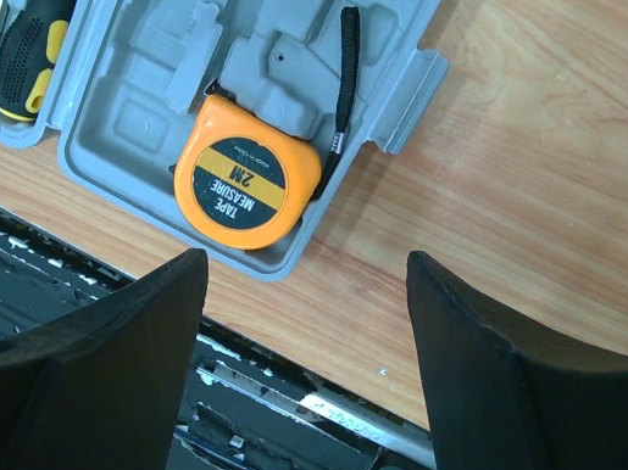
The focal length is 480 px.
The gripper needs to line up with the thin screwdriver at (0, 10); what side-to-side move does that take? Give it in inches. left by 5.4
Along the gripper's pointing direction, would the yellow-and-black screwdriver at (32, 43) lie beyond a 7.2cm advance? yes
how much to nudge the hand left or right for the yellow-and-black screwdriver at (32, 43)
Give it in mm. left by 118
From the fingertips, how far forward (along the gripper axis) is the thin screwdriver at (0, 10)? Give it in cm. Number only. 11.6
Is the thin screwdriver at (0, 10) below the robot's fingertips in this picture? no
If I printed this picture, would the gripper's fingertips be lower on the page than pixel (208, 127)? yes
